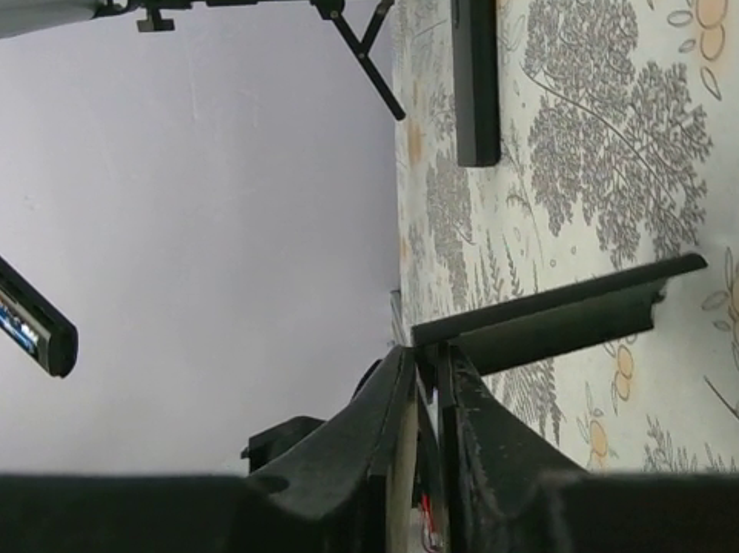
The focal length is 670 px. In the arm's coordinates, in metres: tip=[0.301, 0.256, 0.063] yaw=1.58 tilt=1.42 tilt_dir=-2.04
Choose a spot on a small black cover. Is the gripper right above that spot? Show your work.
Small black cover: at (555, 312)
Going straight down, the gripper lands at: (546, 347)
Offset right in the picture ≈ -0.003 m
Offset up in the picture ≈ 0.007 m
Picture right, in the arm's axes = (cos(yaw), sin(yaw)) = (cos(1.58), sin(1.58)) = (-0.009, 1.000)
Picture up, in the arm's axes = (-sin(yaw), cos(yaw)) = (-1.000, -0.009)
Move = offset right × picture right + offset up × picture up = -0.003 × (-0.009, 1.000) + 0.007 × (-1.000, -0.009) = (-0.007, -0.003) m
Goal = tip + move = (0.301, 0.256) + (-0.007, -0.003) = (0.294, 0.253) m
Length of the move = √((-0.007)² + (-0.003)²) = 0.008 m
Lined up (within 0.02 m)? 0.008 < 0.02, so yes
